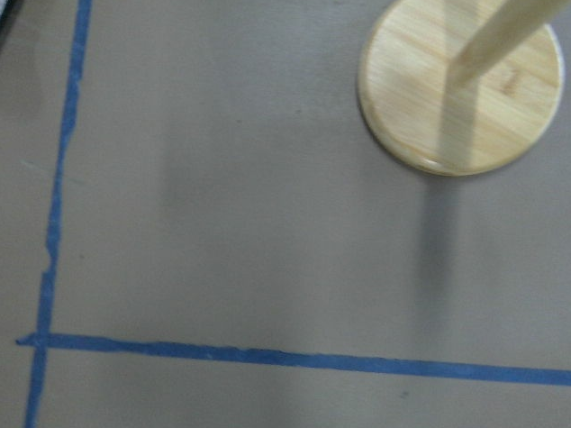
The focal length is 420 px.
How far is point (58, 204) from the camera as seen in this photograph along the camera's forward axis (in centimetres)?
28.7

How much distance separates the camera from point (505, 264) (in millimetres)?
281

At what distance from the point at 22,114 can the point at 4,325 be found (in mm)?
146

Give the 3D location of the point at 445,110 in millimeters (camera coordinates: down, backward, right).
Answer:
(-69, -277, 107)

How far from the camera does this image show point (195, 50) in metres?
0.29

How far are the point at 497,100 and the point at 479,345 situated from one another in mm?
164

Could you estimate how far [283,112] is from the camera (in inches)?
11.36

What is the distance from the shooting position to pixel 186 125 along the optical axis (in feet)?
0.95

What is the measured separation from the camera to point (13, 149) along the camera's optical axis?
28.9 cm

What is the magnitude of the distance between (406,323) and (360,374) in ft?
0.15

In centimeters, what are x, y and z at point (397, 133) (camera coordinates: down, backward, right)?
(-5.4, -27.8, 7.5)

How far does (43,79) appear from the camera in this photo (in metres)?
0.29

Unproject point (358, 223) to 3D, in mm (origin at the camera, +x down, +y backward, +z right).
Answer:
(7, -283, 49)

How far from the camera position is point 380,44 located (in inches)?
11.03

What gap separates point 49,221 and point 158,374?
5.07 inches

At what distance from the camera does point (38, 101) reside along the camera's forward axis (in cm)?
29.1

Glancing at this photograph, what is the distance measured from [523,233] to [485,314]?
0.06 metres

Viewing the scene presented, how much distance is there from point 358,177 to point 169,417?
0.674 feet
